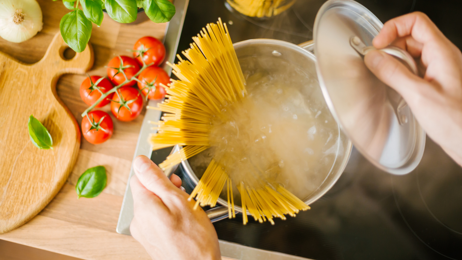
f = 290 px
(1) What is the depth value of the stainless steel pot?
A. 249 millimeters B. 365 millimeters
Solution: B.
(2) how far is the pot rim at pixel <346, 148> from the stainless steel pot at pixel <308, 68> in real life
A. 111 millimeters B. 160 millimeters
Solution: A.
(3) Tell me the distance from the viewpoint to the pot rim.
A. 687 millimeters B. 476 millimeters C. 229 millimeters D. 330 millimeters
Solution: D.
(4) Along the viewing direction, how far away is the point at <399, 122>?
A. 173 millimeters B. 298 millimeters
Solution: B.
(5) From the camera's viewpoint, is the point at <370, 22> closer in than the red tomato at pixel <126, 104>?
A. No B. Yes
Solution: B.
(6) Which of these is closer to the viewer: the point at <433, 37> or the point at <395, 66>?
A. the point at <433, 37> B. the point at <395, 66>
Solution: B.
